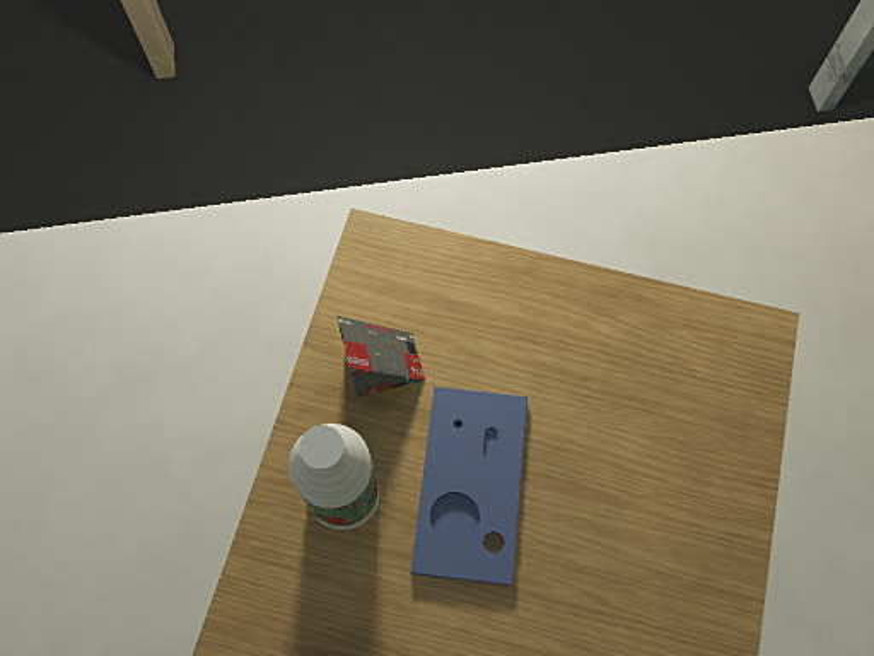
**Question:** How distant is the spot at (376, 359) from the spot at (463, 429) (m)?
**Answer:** 0.095

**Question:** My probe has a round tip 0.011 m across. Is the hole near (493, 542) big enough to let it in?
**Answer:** yep

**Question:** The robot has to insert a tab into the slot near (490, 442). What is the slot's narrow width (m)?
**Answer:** 0.011

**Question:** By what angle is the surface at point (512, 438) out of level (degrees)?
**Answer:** 0

